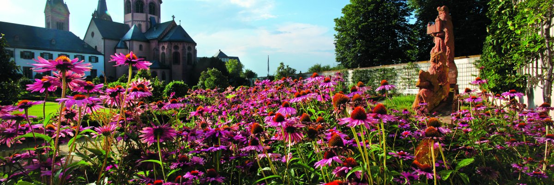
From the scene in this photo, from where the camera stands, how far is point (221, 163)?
2217 mm

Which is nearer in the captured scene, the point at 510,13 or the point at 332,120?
the point at 332,120

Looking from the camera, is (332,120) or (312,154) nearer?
(312,154)

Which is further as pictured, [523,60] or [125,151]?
[523,60]

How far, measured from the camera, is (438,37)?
8.63 m

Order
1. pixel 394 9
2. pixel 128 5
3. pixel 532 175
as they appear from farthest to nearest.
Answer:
pixel 128 5
pixel 394 9
pixel 532 175

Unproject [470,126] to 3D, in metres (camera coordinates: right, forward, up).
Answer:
(2.14, 3.32, -0.37)

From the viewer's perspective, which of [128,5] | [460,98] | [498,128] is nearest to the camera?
[498,128]

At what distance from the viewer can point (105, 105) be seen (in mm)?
3346

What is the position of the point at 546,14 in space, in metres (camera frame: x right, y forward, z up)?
(4.96, 5.52, 1.43)

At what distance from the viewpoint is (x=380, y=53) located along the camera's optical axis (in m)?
21.9

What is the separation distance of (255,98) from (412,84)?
38.2ft

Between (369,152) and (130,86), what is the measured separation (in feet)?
6.14

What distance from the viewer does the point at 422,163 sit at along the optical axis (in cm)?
208

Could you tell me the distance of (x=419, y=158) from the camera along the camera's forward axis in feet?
6.99

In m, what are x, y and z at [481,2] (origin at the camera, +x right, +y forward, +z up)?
(12.41, 18.19, 5.47)

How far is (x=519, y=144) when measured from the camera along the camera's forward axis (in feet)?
7.88

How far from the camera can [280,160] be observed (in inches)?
87.2

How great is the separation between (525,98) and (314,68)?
22568 millimetres

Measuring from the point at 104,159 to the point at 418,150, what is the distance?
2255 millimetres

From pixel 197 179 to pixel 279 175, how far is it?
0.49 metres

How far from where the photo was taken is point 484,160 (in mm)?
2131

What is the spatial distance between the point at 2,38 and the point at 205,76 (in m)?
19.1
